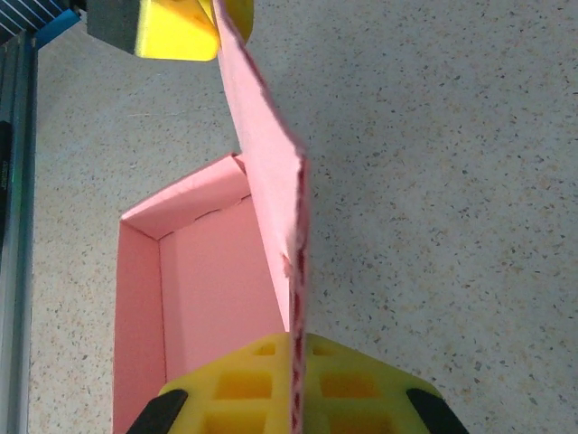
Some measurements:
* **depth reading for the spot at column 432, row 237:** 230mm
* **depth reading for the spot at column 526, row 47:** 253mm
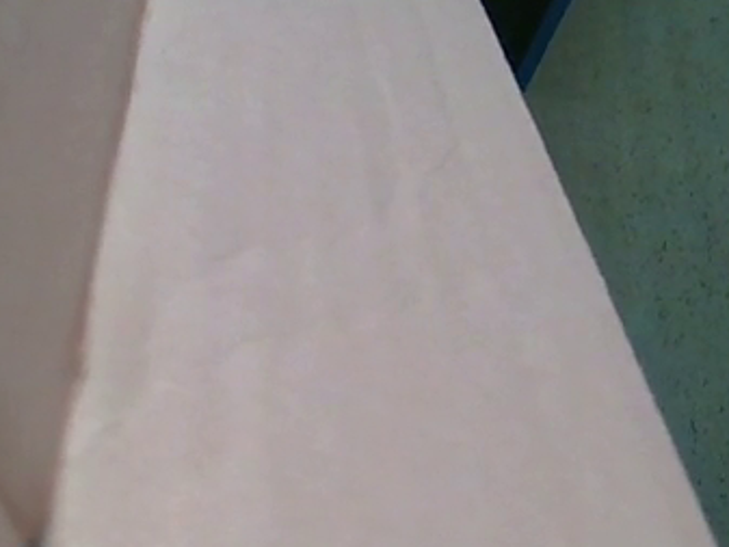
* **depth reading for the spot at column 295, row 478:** 61mm
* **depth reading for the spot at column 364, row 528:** 60mm
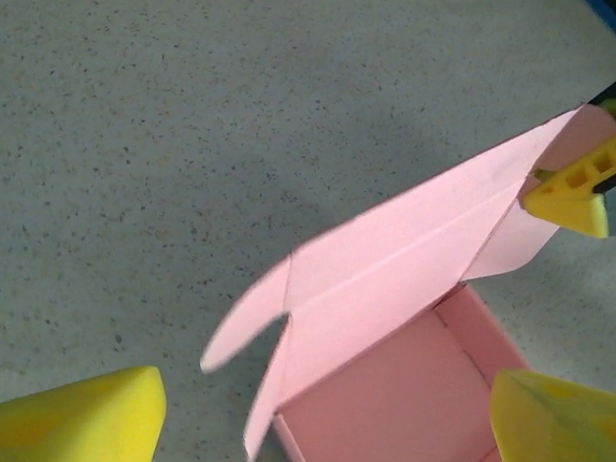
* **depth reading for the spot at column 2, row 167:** 288mm
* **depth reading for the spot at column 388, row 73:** 427mm
